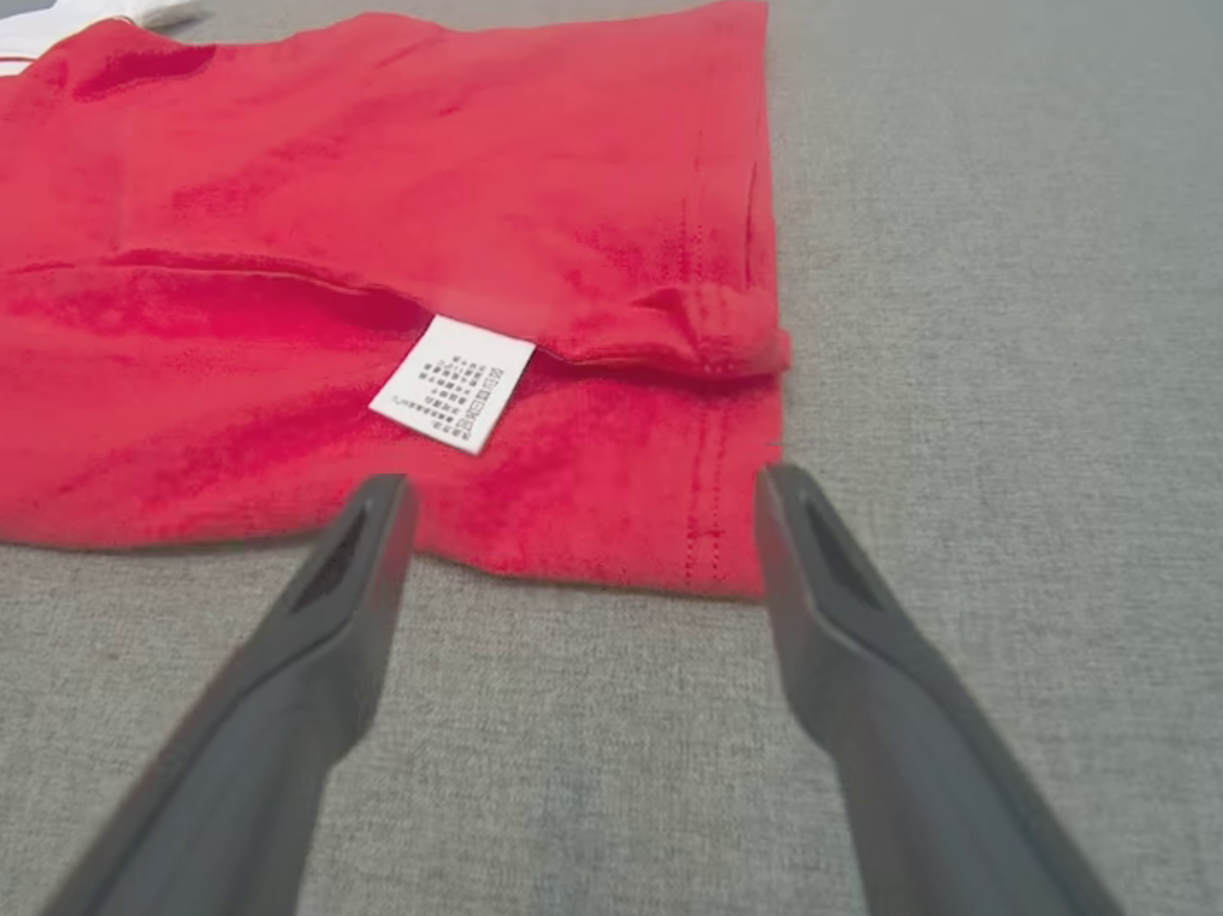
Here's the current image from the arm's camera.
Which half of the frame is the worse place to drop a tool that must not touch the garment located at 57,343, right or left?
left
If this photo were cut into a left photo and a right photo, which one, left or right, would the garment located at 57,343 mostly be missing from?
right
